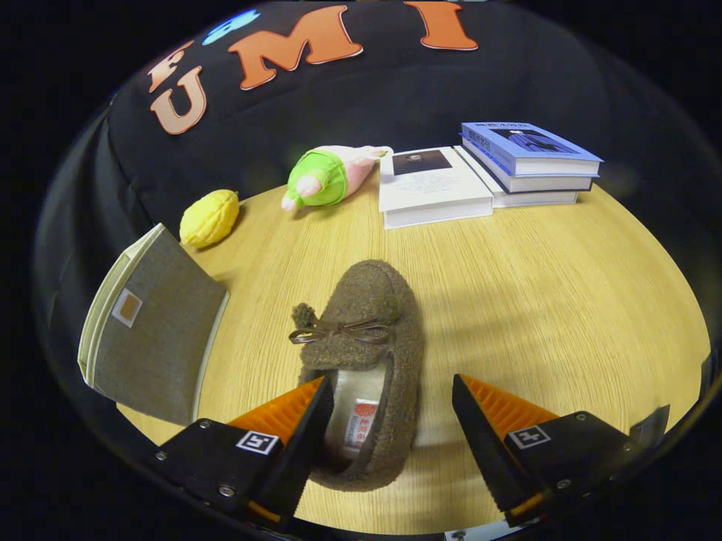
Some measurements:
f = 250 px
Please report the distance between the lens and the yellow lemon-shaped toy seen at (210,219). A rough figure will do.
478 millimeters or so.

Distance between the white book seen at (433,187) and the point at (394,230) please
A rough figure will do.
approx 101 millimeters

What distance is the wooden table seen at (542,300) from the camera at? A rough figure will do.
Close to 203 millimeters.

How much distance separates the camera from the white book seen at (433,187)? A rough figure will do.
The white book seen at (433,187) sits about 350 millimeters away.

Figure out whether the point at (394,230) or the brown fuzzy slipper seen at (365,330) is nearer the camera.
The brown fuzzy slipper seen at (365,330).

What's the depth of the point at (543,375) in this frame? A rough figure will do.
About 151 millimeters from the camera.

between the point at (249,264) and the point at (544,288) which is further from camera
The point at (249,264), by depth.

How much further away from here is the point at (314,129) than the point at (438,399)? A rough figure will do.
Roughly 416 millimeters.

